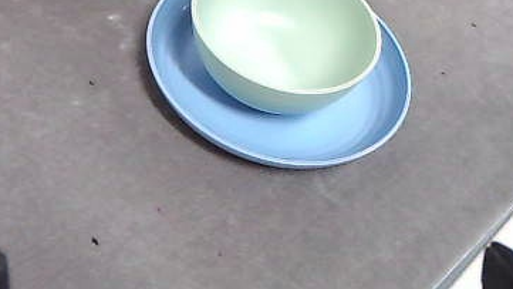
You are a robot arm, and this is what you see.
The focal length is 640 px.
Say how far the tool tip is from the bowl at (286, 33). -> Around 40.9 centimetres.
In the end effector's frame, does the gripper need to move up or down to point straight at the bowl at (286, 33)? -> Down.
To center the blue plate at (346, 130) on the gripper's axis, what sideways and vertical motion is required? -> Right: 6.9 centimetres / down: 10.6 centimetres.
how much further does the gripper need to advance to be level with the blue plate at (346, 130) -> Around 32.5 centimetres.
